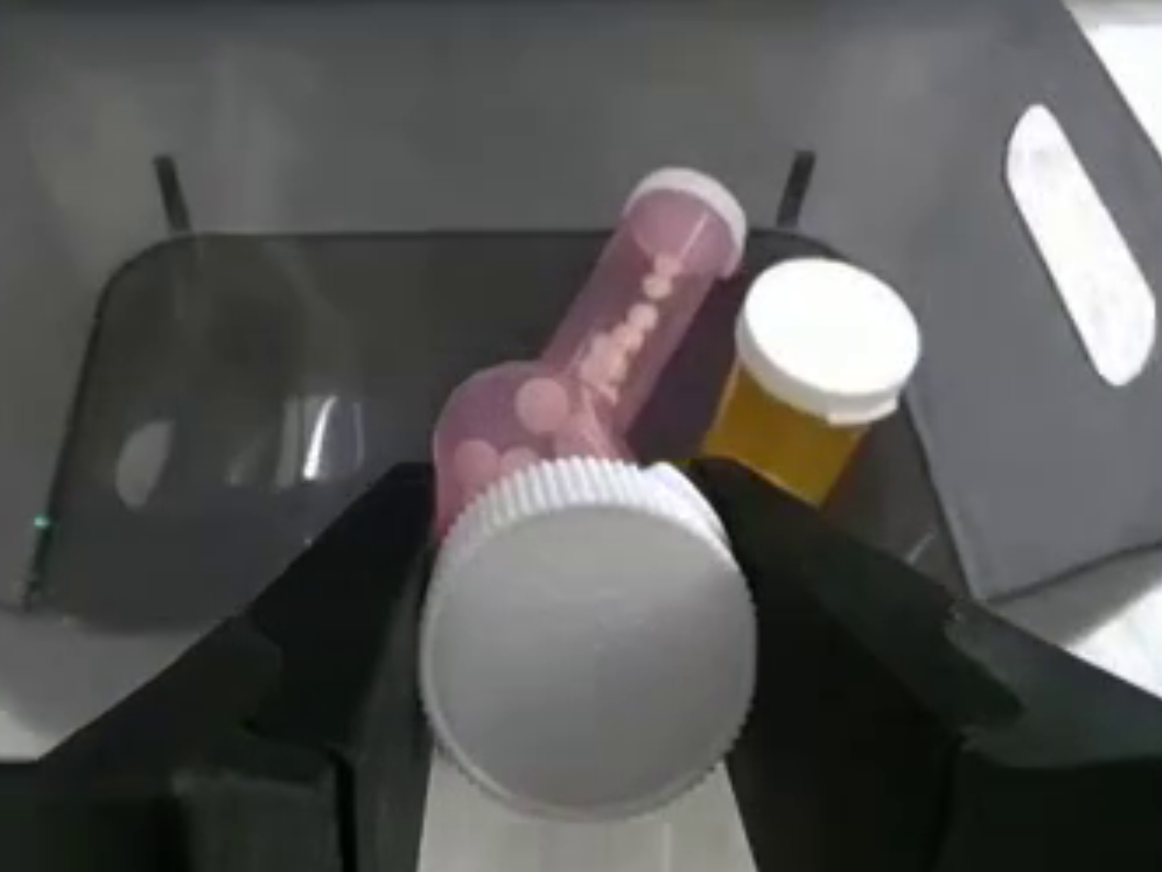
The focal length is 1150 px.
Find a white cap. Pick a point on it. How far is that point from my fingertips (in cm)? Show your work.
Where the fingertips would meet: pixel (595, 521), depth ≈ 10.9 cm
White cap: pixel (589, 614), depth ≈ 8.1 cm
Forward = object depth − fingertip depth = 8.1 − 10.9 = -2.8 cm
Right of the fingertips ≈ -0.3 cm
Down from the fingertips ≈ 0.2 cm
Total distance = √(forward² + right² + down²) = √((-2.8)² + (-0.3)² + 0.2²) = 2.8 cm
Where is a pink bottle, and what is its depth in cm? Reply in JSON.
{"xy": [642, 274], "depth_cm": 19.8}
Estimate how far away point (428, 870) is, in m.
0.18
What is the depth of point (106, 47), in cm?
22.4
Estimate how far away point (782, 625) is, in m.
0.08
